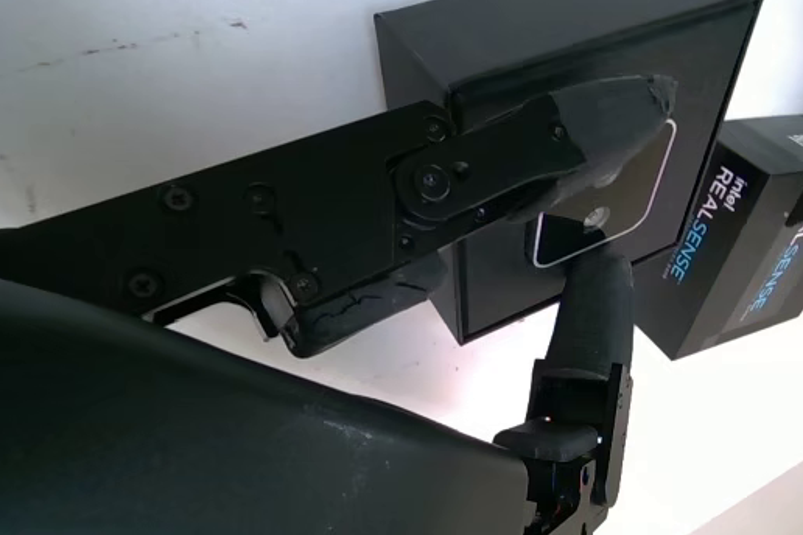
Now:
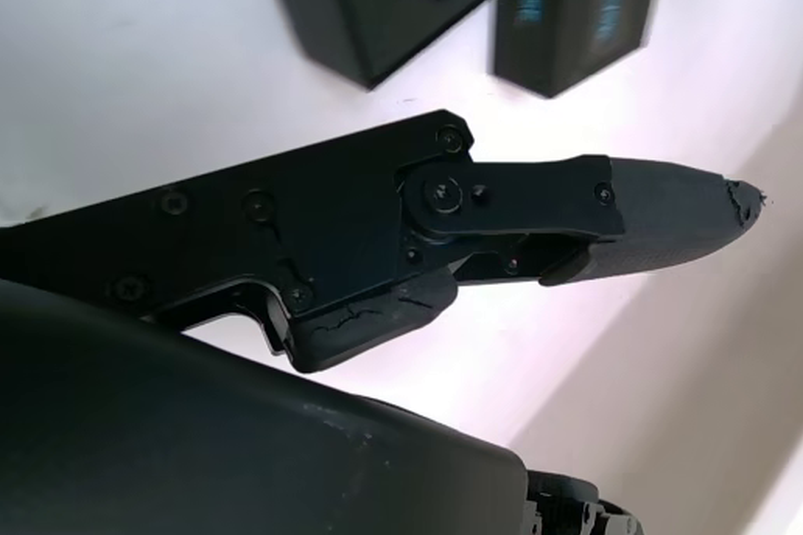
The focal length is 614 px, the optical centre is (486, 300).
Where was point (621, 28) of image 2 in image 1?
[776, 301]
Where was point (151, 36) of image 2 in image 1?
hidden
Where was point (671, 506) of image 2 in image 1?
out of view
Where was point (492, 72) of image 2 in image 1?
hidden
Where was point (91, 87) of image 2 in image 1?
hidden
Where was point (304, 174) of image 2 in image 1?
on the gripper
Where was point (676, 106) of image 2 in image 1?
out of view
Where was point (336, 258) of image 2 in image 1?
on the gripper
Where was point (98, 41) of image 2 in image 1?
hidden
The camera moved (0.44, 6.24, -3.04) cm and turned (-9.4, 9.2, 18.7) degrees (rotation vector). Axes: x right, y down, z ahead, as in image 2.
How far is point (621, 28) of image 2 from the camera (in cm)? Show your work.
Match in image 1: (776, 301)
Lens distortion: small
Corrected for the turn = (776, 301) rotated by (9.4, -9.2, -18.7) degrees = (640, 129)
Parallax in y = 129 - 28 = 101 px
Pixels from centre = 129 - 300 = -171 px
Depth = (focal length * move down - pixels from centre * move ahead) / parallax = (614 * 6.24 - (-171) * (-3.04)) / 101 = (3831.36 - 519.84) / 101 = 3311.52 / 101 = 32.8 cm
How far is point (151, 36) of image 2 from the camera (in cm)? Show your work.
Match in image 1: hidden, so can't triangulate
Depth ~ 18.6 cm
